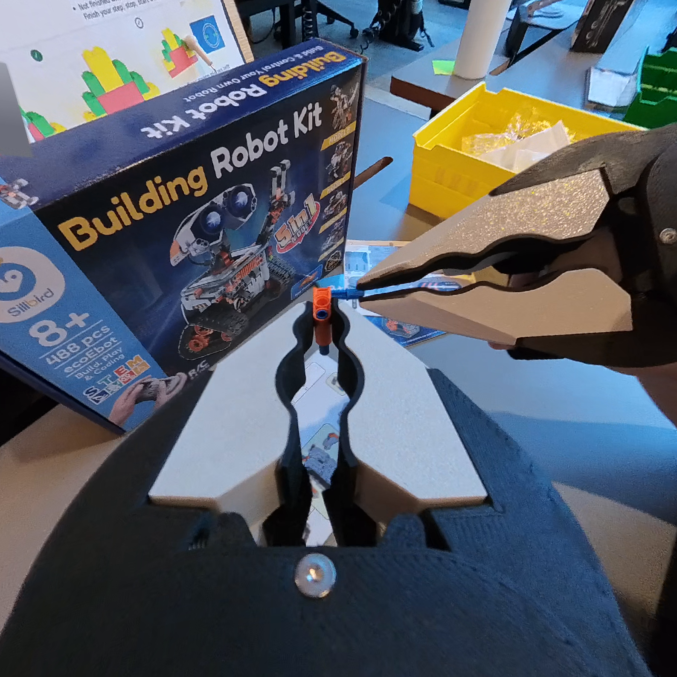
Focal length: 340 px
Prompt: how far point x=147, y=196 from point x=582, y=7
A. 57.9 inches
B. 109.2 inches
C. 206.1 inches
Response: A

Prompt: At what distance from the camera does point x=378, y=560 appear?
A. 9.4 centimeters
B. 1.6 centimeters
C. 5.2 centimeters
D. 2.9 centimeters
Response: C

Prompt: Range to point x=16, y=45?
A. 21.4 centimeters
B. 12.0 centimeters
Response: A

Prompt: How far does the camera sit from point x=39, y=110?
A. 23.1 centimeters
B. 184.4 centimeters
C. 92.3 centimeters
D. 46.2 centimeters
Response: A

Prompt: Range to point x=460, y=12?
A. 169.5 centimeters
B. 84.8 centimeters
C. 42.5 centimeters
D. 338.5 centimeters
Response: D

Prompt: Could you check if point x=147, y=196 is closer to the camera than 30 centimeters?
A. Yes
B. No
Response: A

